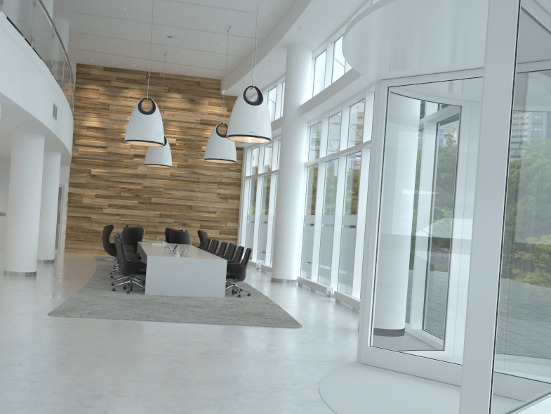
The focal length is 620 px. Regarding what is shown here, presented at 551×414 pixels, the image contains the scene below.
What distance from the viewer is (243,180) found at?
23.1 meters

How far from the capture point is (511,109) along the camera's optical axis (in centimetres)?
383

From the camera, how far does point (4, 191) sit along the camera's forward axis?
70.8ft

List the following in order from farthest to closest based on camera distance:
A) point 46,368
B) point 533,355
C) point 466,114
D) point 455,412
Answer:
point 466,114, point 46,368, point 455,412, point 533,355

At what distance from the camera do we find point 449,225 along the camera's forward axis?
20.6ft

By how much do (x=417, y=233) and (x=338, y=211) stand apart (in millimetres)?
7362

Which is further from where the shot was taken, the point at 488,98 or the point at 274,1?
the point at 274,1

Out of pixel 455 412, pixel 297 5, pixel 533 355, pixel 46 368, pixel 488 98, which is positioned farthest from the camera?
pixel 297 5

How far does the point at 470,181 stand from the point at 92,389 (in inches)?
158

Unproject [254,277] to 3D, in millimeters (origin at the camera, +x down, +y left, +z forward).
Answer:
(1938, 575, 16927)

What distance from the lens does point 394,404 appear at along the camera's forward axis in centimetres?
525

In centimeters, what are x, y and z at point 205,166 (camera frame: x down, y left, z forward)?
(-147, 259, 2300)

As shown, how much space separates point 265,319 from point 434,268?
376 centimetres

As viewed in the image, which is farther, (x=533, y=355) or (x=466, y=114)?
(x=466, y=114)

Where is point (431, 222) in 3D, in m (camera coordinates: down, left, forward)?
(0.16, -1.60, 6.43)

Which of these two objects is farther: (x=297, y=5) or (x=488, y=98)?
(x=297, y=5)

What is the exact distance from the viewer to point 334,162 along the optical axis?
14.8 metres

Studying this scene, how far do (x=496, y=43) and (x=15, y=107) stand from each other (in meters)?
8.56

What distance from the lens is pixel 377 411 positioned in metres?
5.00

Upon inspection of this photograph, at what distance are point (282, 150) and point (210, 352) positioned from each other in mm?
9878

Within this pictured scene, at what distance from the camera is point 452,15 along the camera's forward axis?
4772 millimetres

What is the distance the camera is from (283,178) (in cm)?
1609

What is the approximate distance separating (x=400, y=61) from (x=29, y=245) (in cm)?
993
